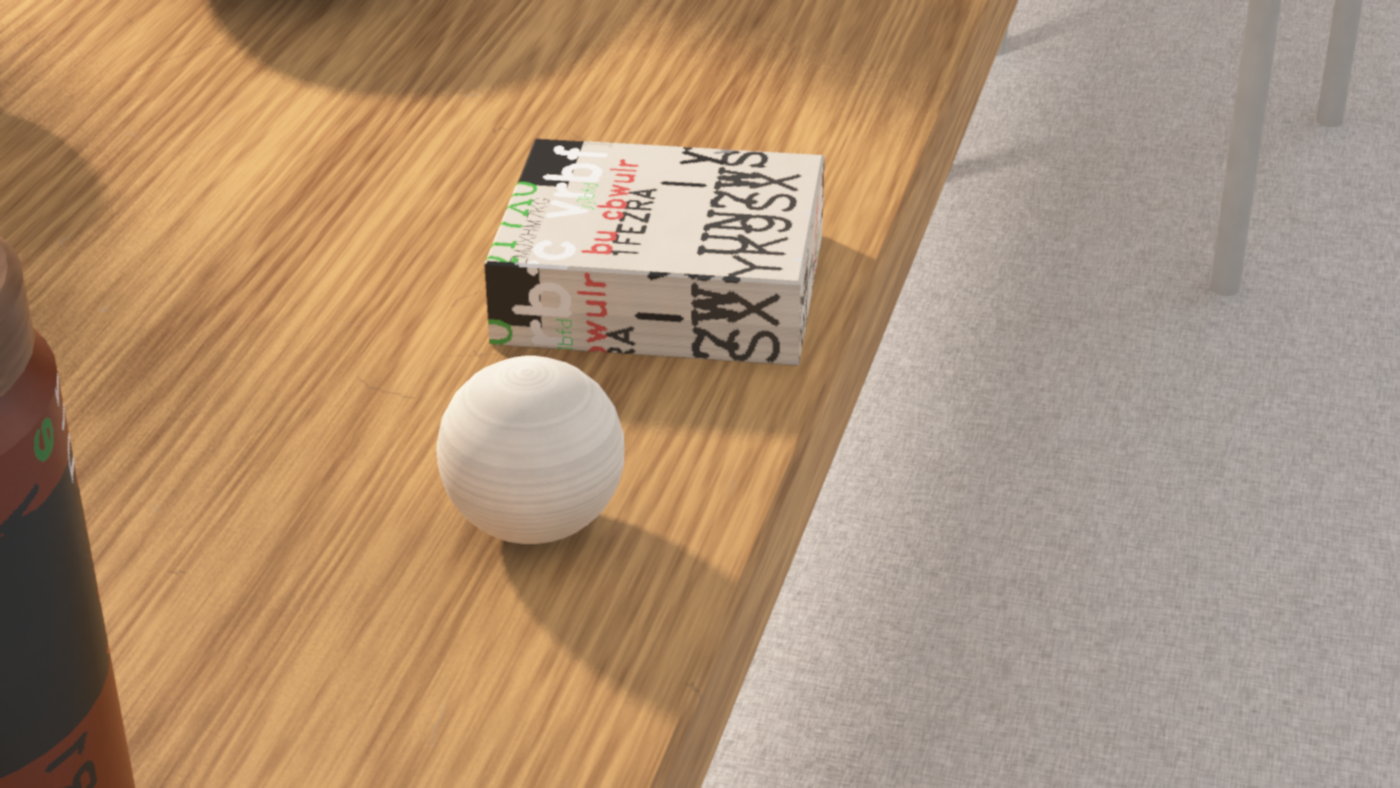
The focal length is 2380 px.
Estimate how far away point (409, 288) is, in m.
0.642
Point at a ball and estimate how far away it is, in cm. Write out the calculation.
Location: (530, 450)
Edge pixels: (501, 362), (559, 538)
Size in the image = sqrt((559 - 501)**2 + (538 - 362)**2) = 185 px
Real size ~ 4.1 cm
Distance from the camera = focal length * real size / size in the image = 2380 * 4.1 / 185 = 52.7 cm
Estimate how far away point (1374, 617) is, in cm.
183.8
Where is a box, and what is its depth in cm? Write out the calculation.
Location: (658, 252)
Edge pixels: (495, 239), (816, 261)
Size in the image = sqrt((816 - 495)**2 + (261 - 239)**2) = 322 px
Real size ~ 8.3 cm
Distance from the camera = focal length * real size / size in the image = 2380 * 8.3 / 322 = 61.3 cm
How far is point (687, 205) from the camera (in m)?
0.627
